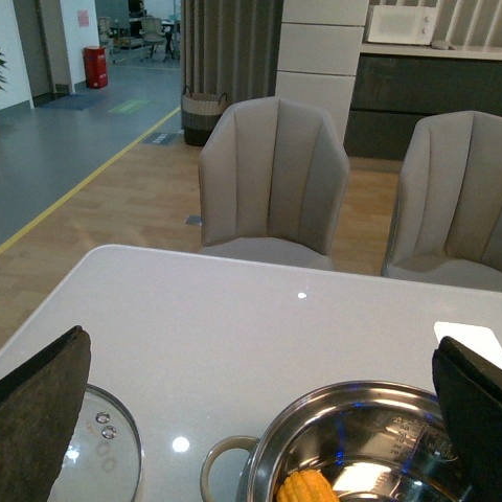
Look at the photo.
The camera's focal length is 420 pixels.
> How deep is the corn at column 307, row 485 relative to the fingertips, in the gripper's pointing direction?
About 12.7cm.
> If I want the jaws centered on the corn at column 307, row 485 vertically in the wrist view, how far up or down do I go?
26.8cm down.
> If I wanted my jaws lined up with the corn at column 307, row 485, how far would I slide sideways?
6.3cm right.
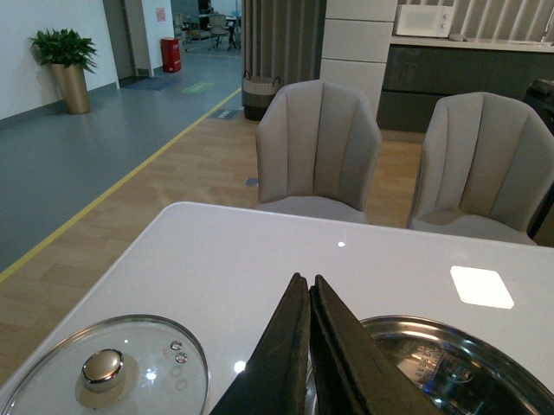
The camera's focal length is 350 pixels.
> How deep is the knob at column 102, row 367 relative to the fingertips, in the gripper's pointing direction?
About 17.9cm.
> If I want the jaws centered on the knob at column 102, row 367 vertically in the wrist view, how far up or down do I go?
28.8cm down.
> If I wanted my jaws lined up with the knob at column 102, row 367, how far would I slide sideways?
21.2cm left.
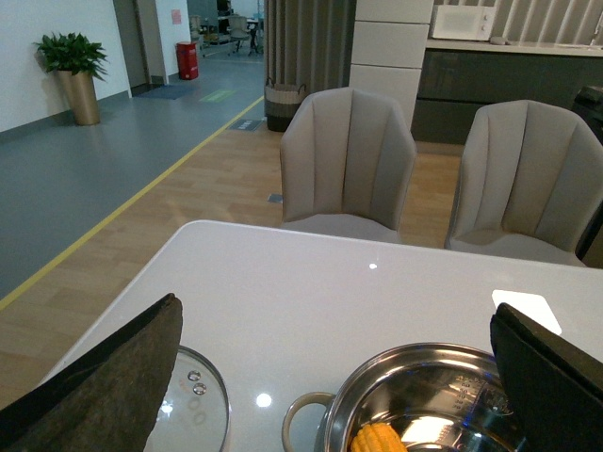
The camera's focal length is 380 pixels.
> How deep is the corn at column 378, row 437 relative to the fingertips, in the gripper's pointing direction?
About 12.6cm.
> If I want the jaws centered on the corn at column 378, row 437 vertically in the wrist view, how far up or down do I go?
26.8cm down.
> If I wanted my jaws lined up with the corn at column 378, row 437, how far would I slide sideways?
6.3cm right.
